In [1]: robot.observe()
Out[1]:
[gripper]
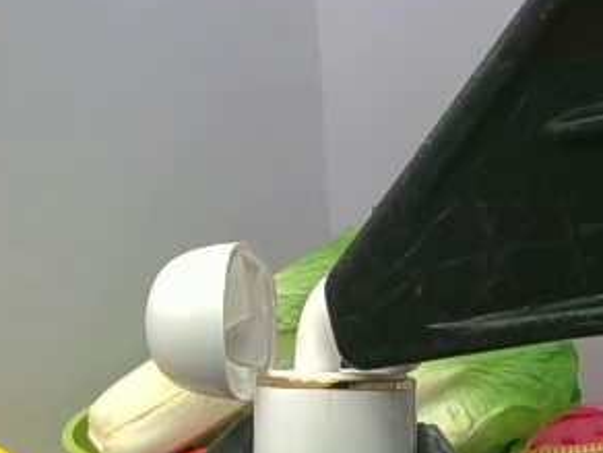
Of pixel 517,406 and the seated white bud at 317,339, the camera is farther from pixel 517,406.
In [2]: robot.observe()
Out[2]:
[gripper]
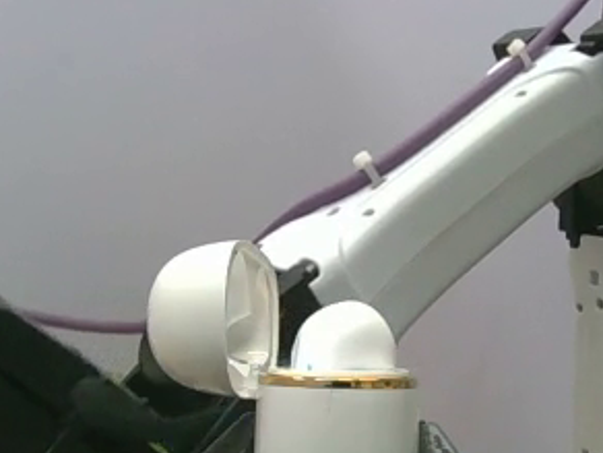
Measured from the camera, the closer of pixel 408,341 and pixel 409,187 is pixel 409,187.
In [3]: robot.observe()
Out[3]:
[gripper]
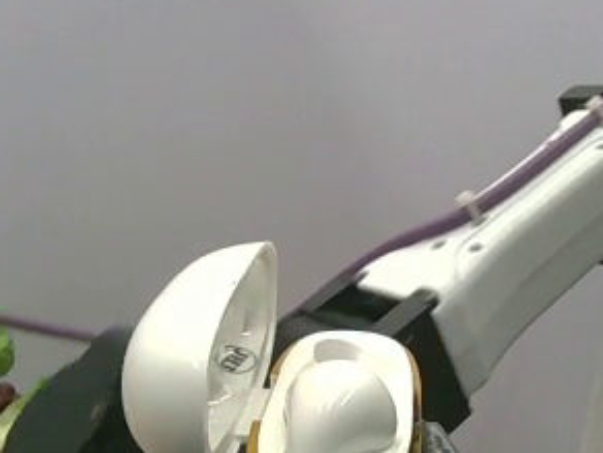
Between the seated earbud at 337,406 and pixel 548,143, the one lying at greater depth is pixel 548,143.
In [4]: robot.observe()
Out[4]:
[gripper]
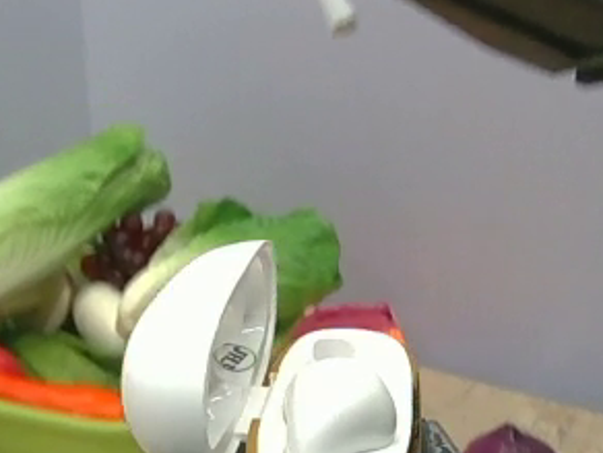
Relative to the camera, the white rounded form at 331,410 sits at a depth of 105 millimeters.
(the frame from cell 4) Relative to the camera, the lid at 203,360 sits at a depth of 100 millimeters.
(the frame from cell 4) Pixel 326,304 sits 854 millimeters from the camera.
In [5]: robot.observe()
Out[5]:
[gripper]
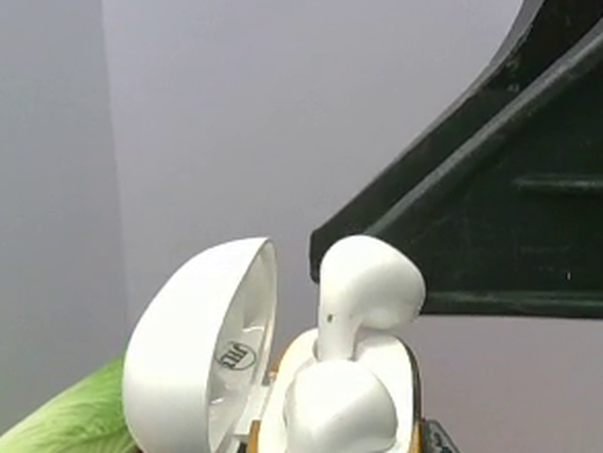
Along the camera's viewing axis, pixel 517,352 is 737 millimeters out.
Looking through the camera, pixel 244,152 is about 863 millimeters away.
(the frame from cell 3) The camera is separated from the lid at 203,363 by 99 millimeters.
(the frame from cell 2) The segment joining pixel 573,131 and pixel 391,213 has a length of 99 millimeters.
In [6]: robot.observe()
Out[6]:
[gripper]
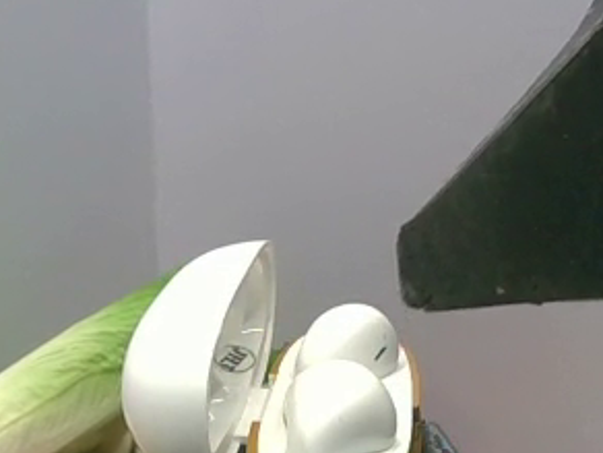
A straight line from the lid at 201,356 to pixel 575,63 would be 85 millimeters long.
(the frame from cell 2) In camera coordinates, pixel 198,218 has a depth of 881 millimeters.
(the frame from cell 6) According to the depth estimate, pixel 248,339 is 126 millimeters from the camera.
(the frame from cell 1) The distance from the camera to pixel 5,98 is 678 millimeters.
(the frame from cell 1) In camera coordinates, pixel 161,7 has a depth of 775 millimeters.
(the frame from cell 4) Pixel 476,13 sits 190 millimeters from the camera.
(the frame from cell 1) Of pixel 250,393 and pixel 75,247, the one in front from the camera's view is pixel 250,393.
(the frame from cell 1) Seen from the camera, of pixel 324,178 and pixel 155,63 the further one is pixel 324,178.
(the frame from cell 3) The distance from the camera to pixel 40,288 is 951 millimeters.
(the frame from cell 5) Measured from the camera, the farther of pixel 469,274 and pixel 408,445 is pixel 469,274.
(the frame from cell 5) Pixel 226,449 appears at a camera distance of 108 millimeters.
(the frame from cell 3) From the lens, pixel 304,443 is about 100 millimeters away.
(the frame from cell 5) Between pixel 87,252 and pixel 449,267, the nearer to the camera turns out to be pixel 449,267.
